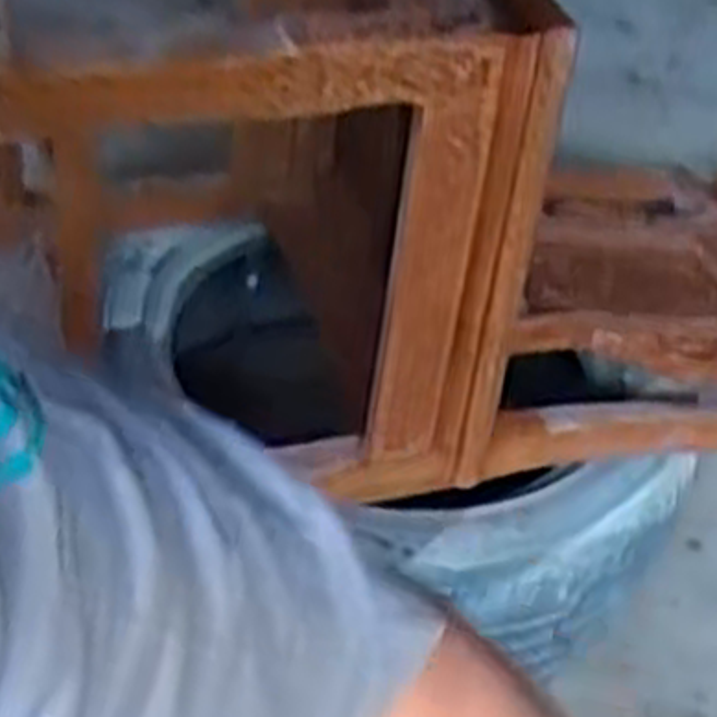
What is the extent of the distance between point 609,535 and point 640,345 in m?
0.207

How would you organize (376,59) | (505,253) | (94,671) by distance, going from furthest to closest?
1. (505,253)
2. (376,59)
3. (94,671)

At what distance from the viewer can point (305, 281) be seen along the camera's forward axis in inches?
54.67

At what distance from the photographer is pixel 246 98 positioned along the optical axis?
2.809ft

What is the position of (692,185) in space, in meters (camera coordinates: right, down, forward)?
(0.361, -0.188, 1.530)

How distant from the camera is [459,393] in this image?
1081mm

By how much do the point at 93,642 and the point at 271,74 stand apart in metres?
0.591

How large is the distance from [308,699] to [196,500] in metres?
0.062

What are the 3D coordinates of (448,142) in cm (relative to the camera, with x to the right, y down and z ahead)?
(6.0, -14.2, 93.6)

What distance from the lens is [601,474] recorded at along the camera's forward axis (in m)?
1.155

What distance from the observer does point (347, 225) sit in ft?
4.295

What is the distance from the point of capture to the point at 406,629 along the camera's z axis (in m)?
0.396

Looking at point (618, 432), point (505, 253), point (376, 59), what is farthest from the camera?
point (618, 432)

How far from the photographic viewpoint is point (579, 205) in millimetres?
1428

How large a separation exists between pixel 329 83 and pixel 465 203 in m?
0.155

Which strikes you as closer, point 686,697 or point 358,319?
point 686,697

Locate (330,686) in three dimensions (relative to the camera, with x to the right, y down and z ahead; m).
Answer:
(-0.007, 0.086, 0.375)

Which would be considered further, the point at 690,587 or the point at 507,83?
the point at 690,587

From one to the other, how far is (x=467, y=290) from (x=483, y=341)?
48 millimetres

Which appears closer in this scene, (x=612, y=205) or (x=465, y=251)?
(x=465, y=251)

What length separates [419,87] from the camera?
89.3 centimetres

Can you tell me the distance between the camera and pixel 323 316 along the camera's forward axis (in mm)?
1403

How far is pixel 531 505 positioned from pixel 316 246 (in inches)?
13.78
